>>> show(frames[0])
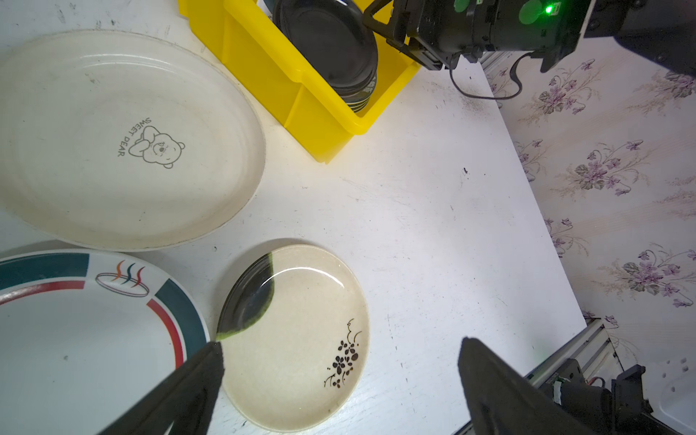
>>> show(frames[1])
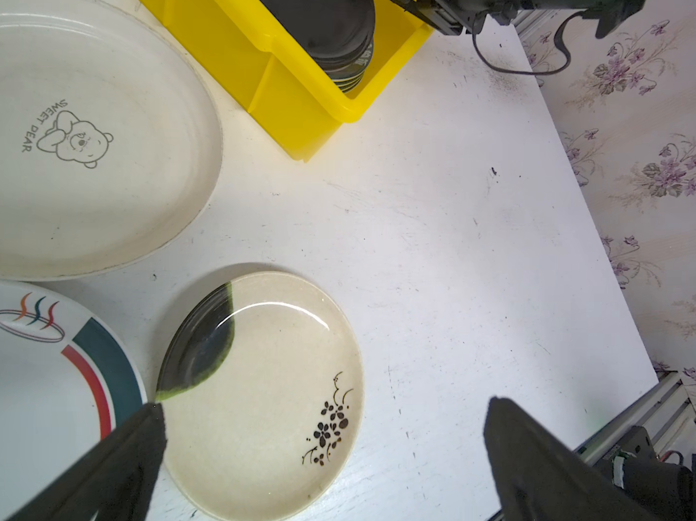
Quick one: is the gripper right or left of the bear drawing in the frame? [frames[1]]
right
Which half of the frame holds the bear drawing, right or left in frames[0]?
left
